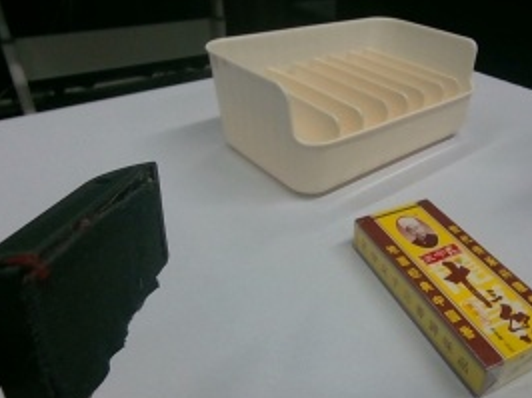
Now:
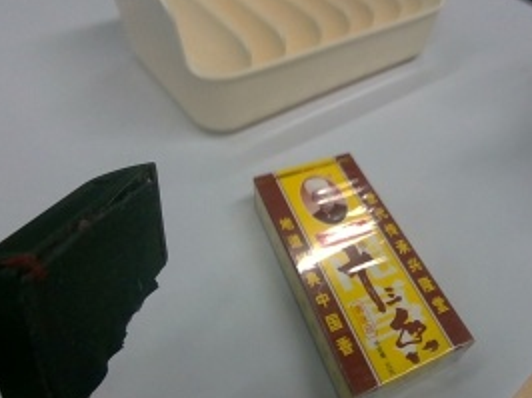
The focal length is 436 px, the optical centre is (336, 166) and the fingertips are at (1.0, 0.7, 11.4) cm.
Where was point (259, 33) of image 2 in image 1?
[342, 111]
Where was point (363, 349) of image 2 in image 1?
[482, 333]
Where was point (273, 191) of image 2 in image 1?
[373, 227]
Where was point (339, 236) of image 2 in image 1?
[438, 256]
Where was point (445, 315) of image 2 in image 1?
out of view
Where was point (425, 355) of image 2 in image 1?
out of view
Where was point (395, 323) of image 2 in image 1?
[502, 314]
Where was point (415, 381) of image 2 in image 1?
[529, 366]
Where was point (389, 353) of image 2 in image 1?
[504, 336]
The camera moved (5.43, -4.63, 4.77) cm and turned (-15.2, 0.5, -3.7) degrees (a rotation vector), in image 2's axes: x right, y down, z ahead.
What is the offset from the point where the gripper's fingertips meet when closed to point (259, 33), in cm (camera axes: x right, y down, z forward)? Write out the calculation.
Same point in image 1: (342, 111)
Lens distortion: small
Without the rotation = (342, 111) rotated by (15.2, -0.5, 3.7) degrees = (346, -13)
Parallax in x = 346 - 259 = 87 px
Pixels from centre = 346 - 336 = 10 px
Depth = (focal length × move right - pixels from centre × move ahead) / parallax = (436 × 5.43 - 10 × 4.77) / 87 = (2367.48 - 47.7) / 87 = 2319.78 / 87 = 26.7 cm
Right of the camera = (x - centre x) × depth / focal length = (259 - 336) × 26.7 / 436 = -4.7 cm
Down from the camera = (y - centre y) × depth / focal length = (33 - 166) × 26.7 / 436 = -8.1 cm
From the fingertips = (right, down, depth) - fingertips = (-4.7, -8.1, 26.7) - (1.0, 0.7, 11.4) = (-5.7, -8.8, 15.3) cm
Is that point where the fingertips would close? no
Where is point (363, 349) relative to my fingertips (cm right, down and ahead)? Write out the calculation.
Same point in image 1: (482, 333)
Lens distortion: small
Without the rotation = (482, 333) rotated by (15.2, -0.5, 3.7) degrees = (462, 218)
Parallax in y = 218 - 349 = -131 px
Pixels from centre = 218 - 166 = 52 px
Depth = (focal length × move down - pixels from centre × move ahead) / parallax = (436 × (-4.63) - 52 × 4.77) / (-131) = (-2018.68 - 248.04) / (-131) = -2266.72 / (-131) = 17.3 cm
Right of the camera = (x - centre x) × depth / focal length = (363 - 336) × 17.3 / 436 = 1.1 cm
Down from the camera = (y - centre y) × depth / focal length = (349 - 166) × 17.3 / 436 = 7.3 cm
From the fingertips = (right, down, depth) - fingertips = (1.1, 7.3, 17.3) - (1.0, 0.7, 11.4) = (0.1, 6.6, 5.9) cm
Is that point where the fingertips would close? no
